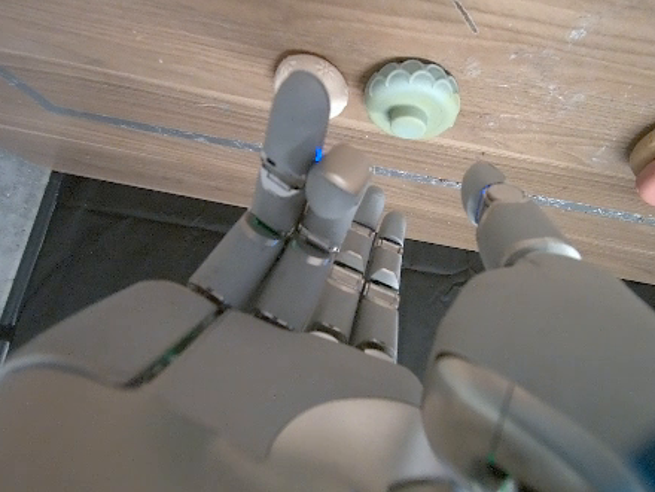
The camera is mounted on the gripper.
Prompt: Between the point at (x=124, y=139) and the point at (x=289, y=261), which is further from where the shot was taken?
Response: Given the point at (x=289, y=261) and the point at (x=124, y=139), the farther one from the lens is the point at (x=124, y=139).

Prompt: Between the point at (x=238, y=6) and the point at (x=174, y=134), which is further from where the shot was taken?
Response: Given the point at (x=174, y=134) and the point at (x=238, y=6), the farther one from the lens is the point at (x=174, y=134).

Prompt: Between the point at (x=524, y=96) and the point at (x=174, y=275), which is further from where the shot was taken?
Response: Given the point at (x=174, y=275) and the point at (x=524, y=96), the farther one from the lens is the point at (x=174, y=275).

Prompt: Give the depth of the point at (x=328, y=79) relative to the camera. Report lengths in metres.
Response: The point at (x=328, y=79) sits 0.214 m from the camera.

